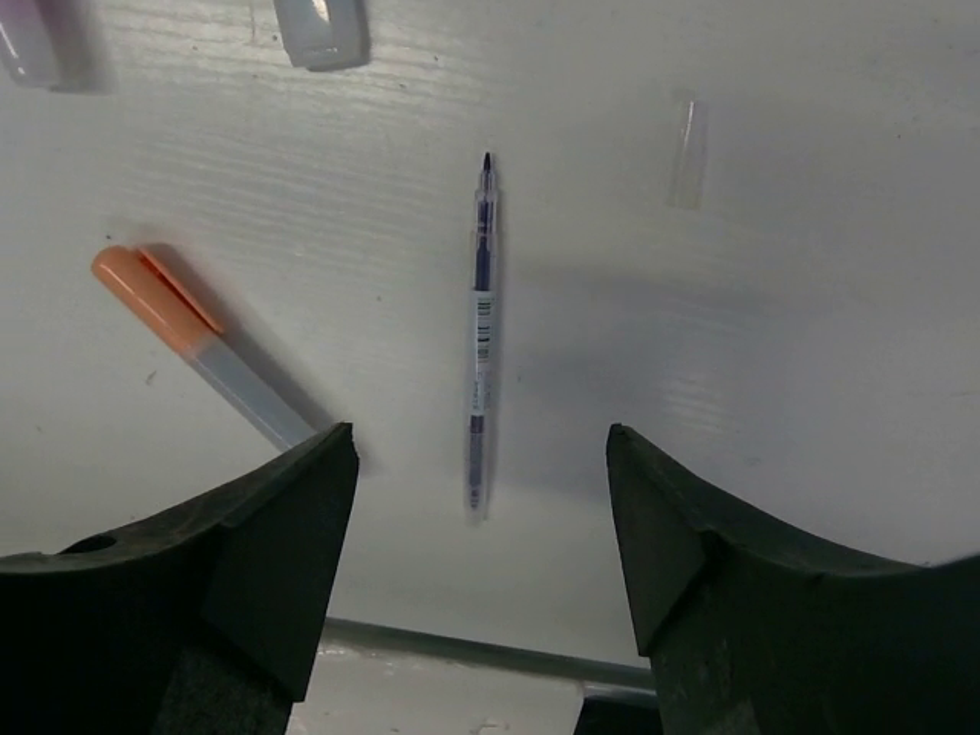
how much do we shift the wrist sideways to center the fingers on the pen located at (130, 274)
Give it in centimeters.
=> Left 12.1 centimetres
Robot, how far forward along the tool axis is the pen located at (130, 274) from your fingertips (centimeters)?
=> ~7.0 centimetres
